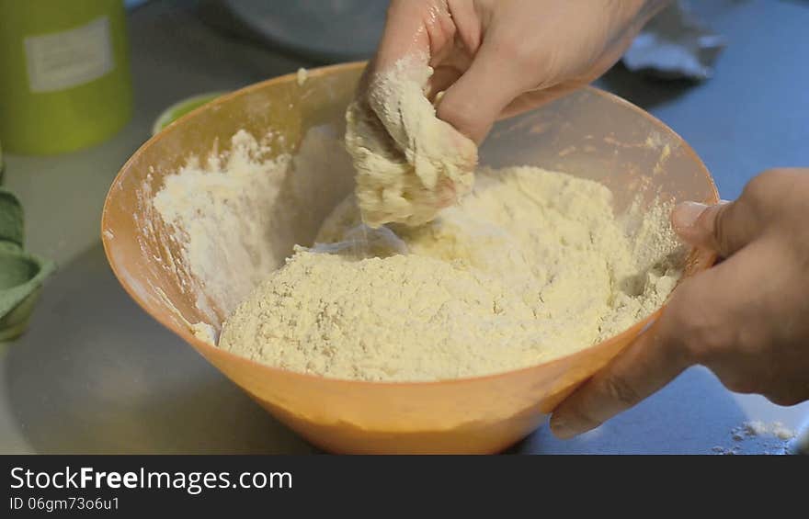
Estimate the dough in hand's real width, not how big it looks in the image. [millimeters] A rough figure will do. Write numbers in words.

Fifty-five millimetres.

